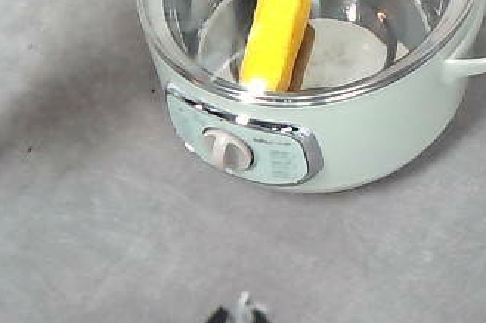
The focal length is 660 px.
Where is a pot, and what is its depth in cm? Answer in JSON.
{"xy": [349, 136], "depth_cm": 44.2}
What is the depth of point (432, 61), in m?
0.42
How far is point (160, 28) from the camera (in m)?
0.47
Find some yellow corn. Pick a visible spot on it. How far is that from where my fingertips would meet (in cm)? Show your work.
Where the fingertips would meet: pixel (243, 322), depth ≈ 13.4 cm
Yellow corn: pixel (275, 36), depth ≈ 50.1 cm
Forward = object depth - fingertip depth = 50.1 - 13.4 = 36.7 cm
Right of the fingertips ≈ 2.4 cm
Down from the fingertips ≈ -14.5 cm
Total distance = sqrt(forward^2 + right^2 + down^2) = sqrt(36.7^2 + 2.4^2 + (-14.5)^2) = 39.5 cm
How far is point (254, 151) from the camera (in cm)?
45.3
